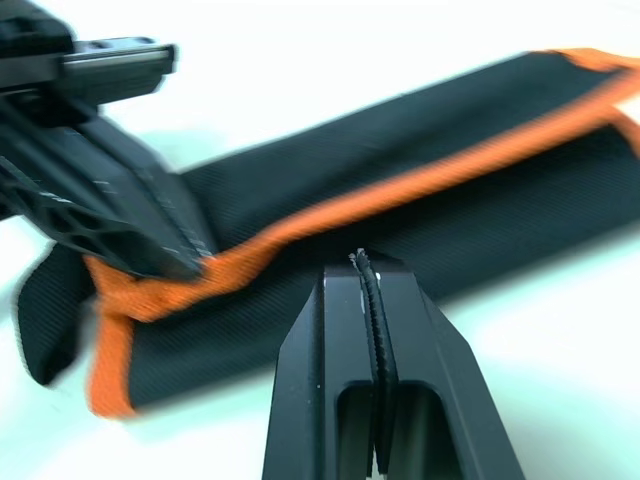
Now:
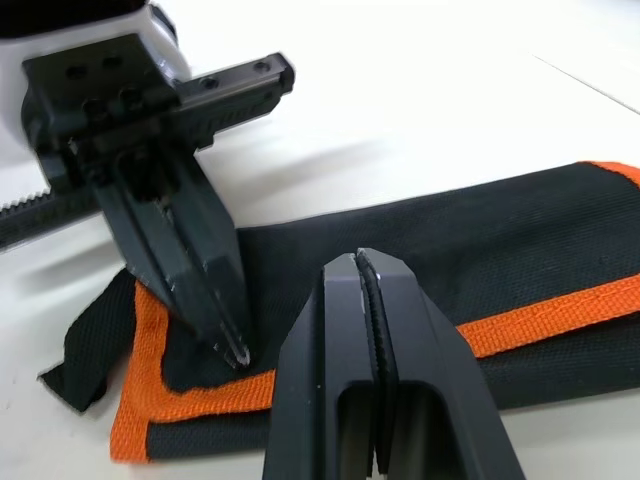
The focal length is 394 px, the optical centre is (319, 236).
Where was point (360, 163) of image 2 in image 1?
[303, 100]
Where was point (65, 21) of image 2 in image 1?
out of view
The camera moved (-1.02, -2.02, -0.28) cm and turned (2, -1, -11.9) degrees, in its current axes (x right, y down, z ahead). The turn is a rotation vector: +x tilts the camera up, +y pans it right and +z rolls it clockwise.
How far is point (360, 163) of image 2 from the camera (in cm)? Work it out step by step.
Same point in image 1: (303, 100)
Lens distortion: small
With the camera's turn undone = (303, 100) rotated by (-2, 1, 11.9) degrees = (337, 115)
Parallax in y = 115 - 163 = -48 px
Pixels from centre = 115 - 236 = -121 px
Depth = (focal length * move down - pixels from centre * move ahead) / parallax = (394 * (-2.02) - (-121) * (-0.28)) / (-48) = (-795.88 - 33.88) / (-48) = -829.76 / (-48) = 17.3 cm
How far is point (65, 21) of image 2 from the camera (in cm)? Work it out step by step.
Same point in image 1: out of view, so can't triangulate
Estimated depth: about 11.5 cm
